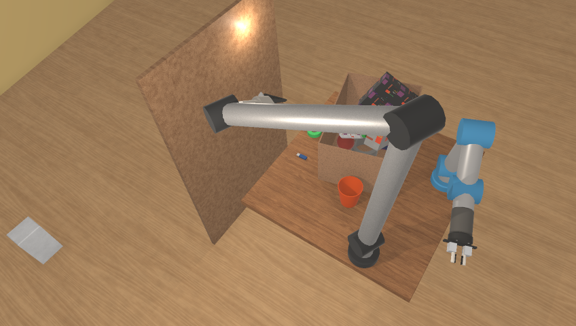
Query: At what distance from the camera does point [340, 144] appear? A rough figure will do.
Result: Roughly 158cm
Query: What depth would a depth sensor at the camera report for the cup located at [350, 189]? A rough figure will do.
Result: Roughly 152cm
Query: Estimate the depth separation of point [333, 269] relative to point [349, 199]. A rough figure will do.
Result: Roughly 70cm
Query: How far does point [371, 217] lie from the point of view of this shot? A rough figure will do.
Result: Roughly 111cm
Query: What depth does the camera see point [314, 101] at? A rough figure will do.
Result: Roughly 291cm
